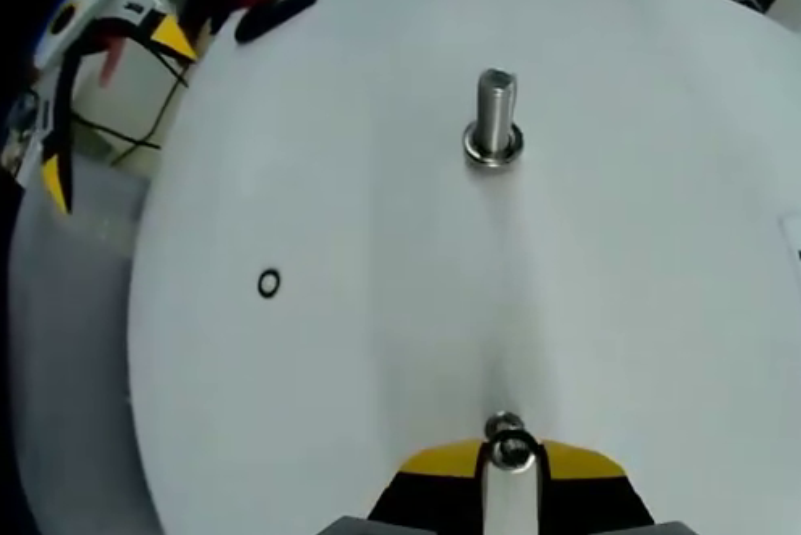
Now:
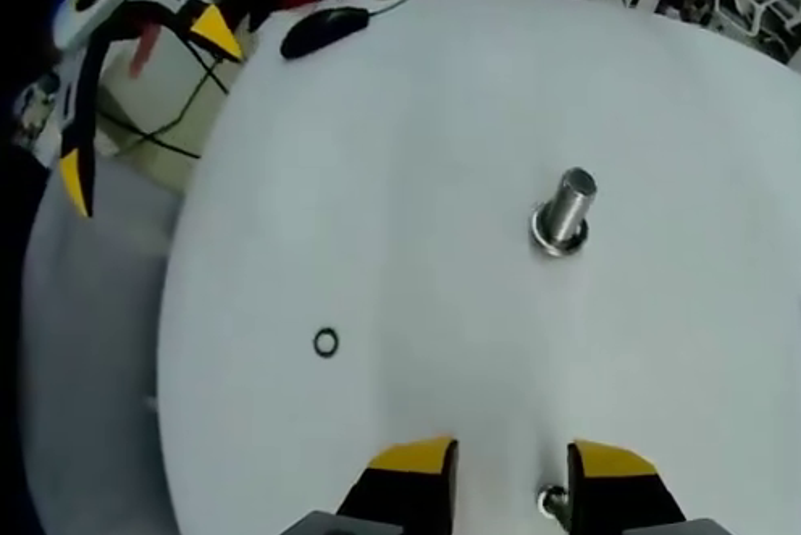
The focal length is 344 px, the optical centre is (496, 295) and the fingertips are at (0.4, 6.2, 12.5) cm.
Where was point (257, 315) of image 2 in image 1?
[212, 273]
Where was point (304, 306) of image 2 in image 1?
[256, 257]
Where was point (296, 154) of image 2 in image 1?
[248, 123]
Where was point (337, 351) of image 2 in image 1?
[279, 291]
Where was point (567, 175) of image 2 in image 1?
[483, 77]
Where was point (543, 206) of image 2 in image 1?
[475, 124]
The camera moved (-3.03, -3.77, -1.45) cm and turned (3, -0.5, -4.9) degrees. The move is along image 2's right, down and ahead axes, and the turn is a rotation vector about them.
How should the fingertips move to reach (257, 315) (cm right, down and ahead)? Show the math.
In image 1: (212, 273)
Lens distortion: too large to triangulate
Depth: about 19.5 cm
Right of the camera: about -16.5 cm
Down from the camera: about 1.4 cm
From the fingertips = (right, down, depth) - fingertips = (-16.5, 1.4, 19.5) - (0.4, 6.2, 12.5) = (-16.9, -4.8, 7.0) cm
Between the fingers? no
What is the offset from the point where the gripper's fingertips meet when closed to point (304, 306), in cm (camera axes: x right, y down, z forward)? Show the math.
In image 1: (256, 257)
Lens distortion: too large to triangulate
Depth: about 19.9 cm
Right of the camera: about -12.5 cm
Down from the camera: about 0.7 cm
From the fingertips = (right, down, depth) - fingertips = (-12.5, 0.7, 19.9) - (0.4, 6.2, 12.5) = (-12.9, -5.5, 7.4) cm
Between the fingers? no
